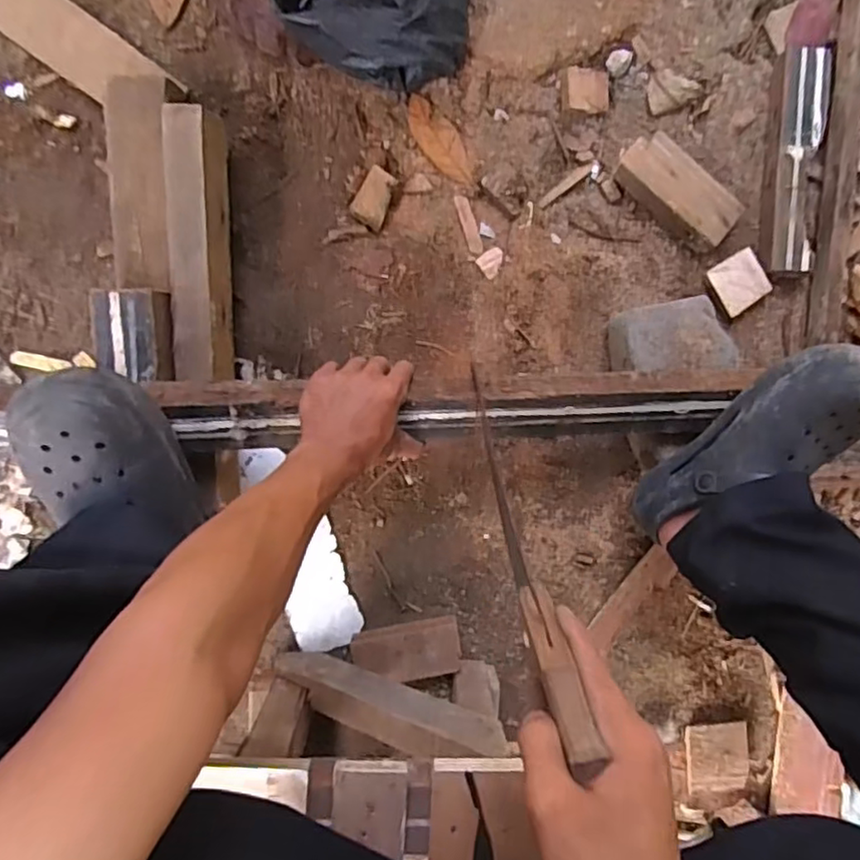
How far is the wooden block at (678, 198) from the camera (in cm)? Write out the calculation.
Edge pixels: (626, 148), (726, 238)
True size ≈ 15.0 cm
Size in the image = √((726 - 626)² + (238 - 148)²) = 135 px
Focal length ≈ 640 px
Depth = focal length · true size / size in the image = 640 · 15.0 / 135 = 71.1 cm
